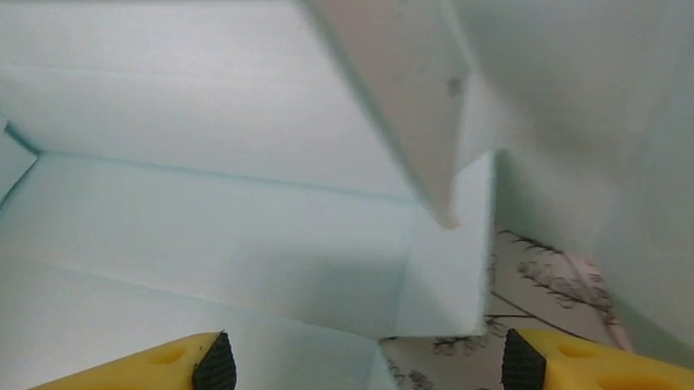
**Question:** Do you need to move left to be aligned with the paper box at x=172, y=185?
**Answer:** yes

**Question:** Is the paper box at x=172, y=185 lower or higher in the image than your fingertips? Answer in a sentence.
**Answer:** In the image, the paper box at x=172, y=185 appears higher than the fingertips.

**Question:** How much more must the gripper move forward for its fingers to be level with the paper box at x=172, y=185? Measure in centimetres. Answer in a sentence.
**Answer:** Moving straight along its axis, the tool tip reaches the level of the paper box at x=172, y=185 after 8cm.

